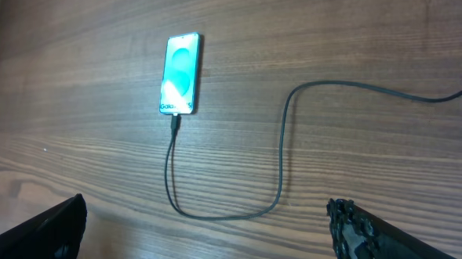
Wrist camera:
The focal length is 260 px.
L/R of the phone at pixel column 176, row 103 w.r.t. gripper: Left
jaw tips to the phone forward along the approach axis: 33.5cm
